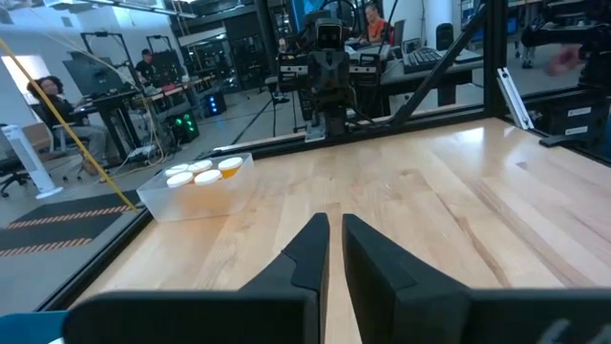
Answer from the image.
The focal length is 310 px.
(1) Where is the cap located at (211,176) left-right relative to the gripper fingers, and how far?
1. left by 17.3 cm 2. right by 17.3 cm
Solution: 1.
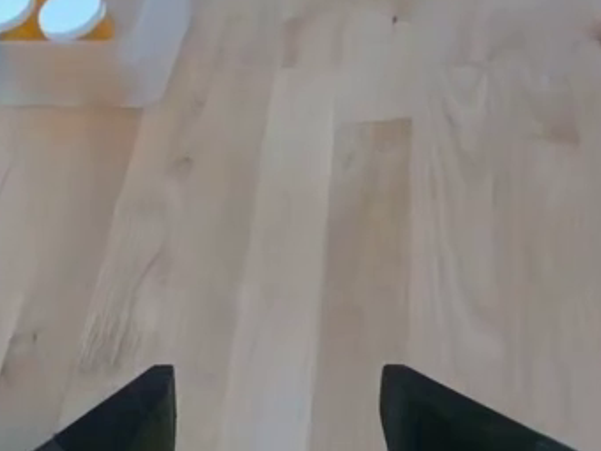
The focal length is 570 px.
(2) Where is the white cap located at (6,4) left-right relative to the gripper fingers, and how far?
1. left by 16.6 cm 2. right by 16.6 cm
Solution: 1.
